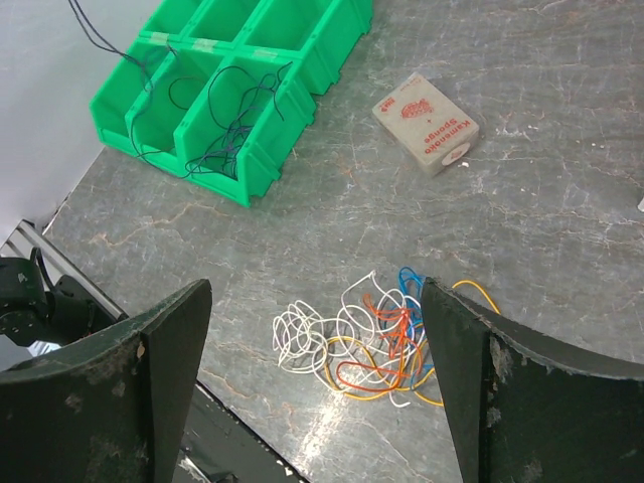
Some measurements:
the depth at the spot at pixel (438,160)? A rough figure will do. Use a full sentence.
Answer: The spot at pixel (438,160) appears at a camera distance of 41 centimetres.
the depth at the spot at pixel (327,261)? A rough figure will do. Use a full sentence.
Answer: The spot at pixel (327,261) appears at a camera distance of 44 centimetres.
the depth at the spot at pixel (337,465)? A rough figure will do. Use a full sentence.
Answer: The spot at pixel (337,465) appears at a camera distance of 36 centimetres.
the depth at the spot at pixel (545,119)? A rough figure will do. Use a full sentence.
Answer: The spot at pixel (545,119) appears at a camera distance of 40 centimetres.
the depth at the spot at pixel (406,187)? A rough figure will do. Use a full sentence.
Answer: The spot at pixel (406,187) appears at a camera distance of 43 centimetres.
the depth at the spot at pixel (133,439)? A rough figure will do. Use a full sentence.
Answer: The spot at pixel (133,439) appears at a camera distance of 9 centimetres.
